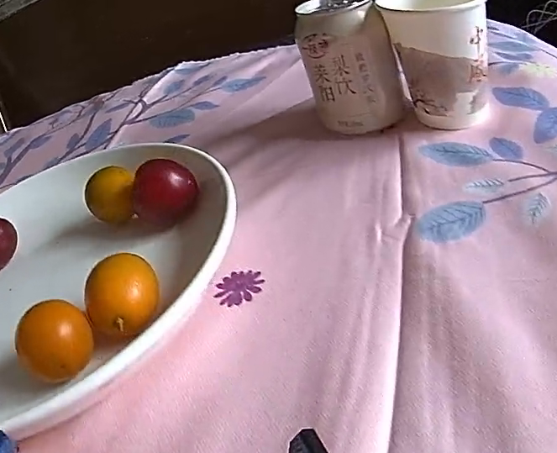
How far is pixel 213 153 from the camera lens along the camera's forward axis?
387 millimetres

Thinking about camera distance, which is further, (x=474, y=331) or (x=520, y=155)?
(x=520, y=155)

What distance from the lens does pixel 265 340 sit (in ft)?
0.727

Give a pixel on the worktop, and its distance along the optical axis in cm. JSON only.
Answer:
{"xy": [488, 366], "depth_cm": 17.9}

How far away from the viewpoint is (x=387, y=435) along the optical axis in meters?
0.169

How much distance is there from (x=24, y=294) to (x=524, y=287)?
0.276 meters

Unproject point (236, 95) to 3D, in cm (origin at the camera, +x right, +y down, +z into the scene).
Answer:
(-3.5, -12.1, 46.9)

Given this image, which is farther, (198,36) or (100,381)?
(198,36)

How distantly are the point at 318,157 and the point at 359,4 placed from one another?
107 millimetres

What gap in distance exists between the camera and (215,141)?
40.3 cm

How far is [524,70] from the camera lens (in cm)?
35.6

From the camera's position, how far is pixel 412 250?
24.4 centimetres

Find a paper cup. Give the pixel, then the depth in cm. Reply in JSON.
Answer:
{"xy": [442, 59], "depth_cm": 29.5}

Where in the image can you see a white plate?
(202, 256)

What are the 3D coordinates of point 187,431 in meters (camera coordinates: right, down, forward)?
(-0.034, 0.081, 0.191)

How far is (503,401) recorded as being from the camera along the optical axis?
0.542 ft

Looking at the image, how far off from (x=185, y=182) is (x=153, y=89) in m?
0.274

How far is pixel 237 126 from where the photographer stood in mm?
415

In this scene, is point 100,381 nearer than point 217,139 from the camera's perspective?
Yes

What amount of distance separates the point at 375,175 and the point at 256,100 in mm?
181

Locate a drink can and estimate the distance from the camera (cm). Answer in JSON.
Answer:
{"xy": [345, 71], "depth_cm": 32.7}
